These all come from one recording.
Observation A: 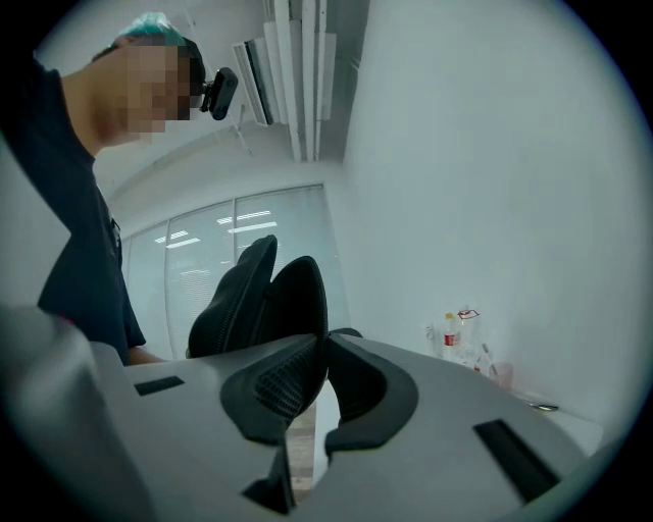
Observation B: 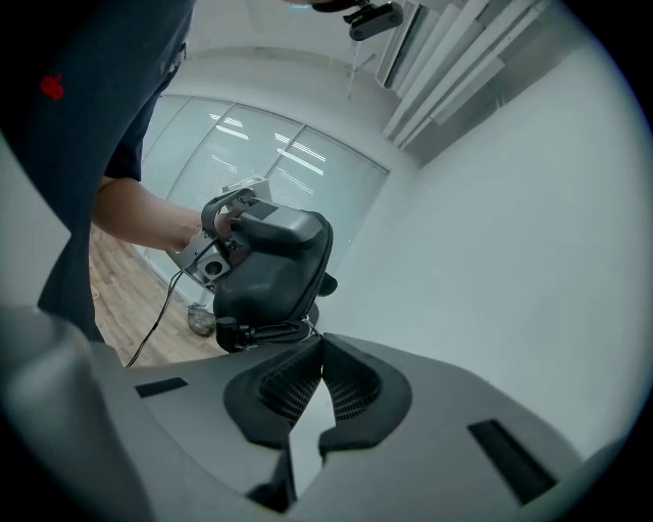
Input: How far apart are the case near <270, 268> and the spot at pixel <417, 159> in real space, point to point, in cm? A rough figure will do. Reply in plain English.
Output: The straight-line distance between the case near <270, 268> and the spot at pixel <417, 159> is 222 centimetres.
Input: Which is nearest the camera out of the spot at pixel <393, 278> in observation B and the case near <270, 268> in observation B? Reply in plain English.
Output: Weighing the spot at pixel <393, 278> in observation B against the case near <270, 268> in observation B for camera distance, the nearer is the case near <270, 268> in observation B.
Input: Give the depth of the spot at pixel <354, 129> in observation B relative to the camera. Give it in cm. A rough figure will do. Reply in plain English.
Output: The spot at pixel <354, 129> in observation B is at a depth of 149 centimetres.
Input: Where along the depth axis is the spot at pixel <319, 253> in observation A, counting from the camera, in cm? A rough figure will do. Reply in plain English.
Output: The distance from the camera to the spot at pixel <319, 253> in observation A is 162 centimetres.
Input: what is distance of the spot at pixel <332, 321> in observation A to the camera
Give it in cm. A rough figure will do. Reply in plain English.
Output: The spot at pixel <332, 321> in observation A is at a depth of 148 centimetres.
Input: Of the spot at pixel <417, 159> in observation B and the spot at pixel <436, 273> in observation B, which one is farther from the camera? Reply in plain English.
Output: Of the two, the spot at pixel <436, 273> in observation B and the spot at pixel <417, 159> in observation B, the farther is the spot at pixel <417, 159> in observation B.
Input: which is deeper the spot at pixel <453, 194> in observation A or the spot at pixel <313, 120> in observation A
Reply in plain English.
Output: Of the spot at pixel <453, 194> in observation A and the spot at pixel <313, 120> in observation A, the one with the larger depth is the spot at pixel <313, 120> in observation A.
